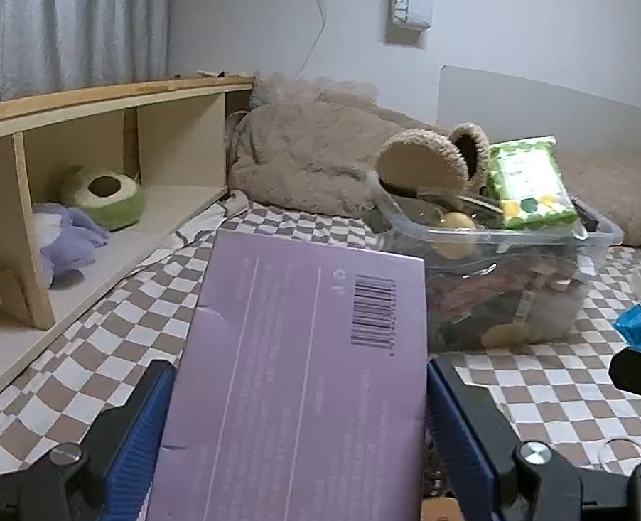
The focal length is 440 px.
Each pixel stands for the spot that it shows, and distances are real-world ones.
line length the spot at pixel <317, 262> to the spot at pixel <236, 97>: 116.7cm
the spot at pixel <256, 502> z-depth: 8.6cm
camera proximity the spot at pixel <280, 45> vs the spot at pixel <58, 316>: the spot at pixel <58, 316>
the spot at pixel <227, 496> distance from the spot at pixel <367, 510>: 3.2cm
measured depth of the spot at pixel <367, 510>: 8.9cm
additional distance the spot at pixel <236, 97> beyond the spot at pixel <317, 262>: 104.4cm
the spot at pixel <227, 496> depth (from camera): 8.6cm
